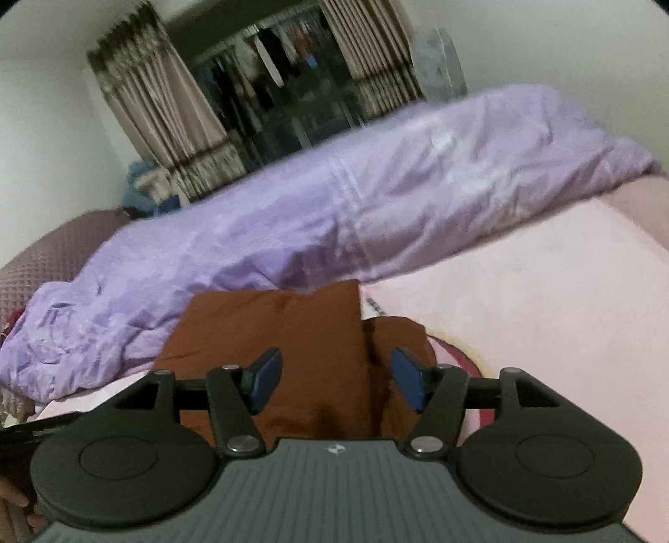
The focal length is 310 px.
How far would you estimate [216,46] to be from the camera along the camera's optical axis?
2.210 meters

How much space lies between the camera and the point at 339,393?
0.581 ft

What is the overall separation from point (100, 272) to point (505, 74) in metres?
2.355

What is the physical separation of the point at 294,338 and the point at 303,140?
327.6 centimetres

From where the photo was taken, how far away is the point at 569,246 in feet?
0.928

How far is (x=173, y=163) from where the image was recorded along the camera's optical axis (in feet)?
6.835

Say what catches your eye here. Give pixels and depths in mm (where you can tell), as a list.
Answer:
- pink bedspread (522,301): 266 mm
- lilac duvet (334,208)
- brown garment (284,334): 225 mm

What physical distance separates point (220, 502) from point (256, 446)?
1.7 cm

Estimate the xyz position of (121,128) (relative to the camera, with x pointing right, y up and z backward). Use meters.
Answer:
(-2.013, 1.417, -2.138)

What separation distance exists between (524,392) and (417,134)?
1.909 ft

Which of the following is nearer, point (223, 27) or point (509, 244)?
point (509, 244)

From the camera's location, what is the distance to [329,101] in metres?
2.864

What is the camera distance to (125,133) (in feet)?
6.961

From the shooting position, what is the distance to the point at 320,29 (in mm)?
2238

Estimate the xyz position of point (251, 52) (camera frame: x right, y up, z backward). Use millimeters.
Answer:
(-788, 2138, -2267)

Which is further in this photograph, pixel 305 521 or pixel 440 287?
pixel 440 287

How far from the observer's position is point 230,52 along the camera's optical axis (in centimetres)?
226.2

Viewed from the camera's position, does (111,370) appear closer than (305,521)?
No
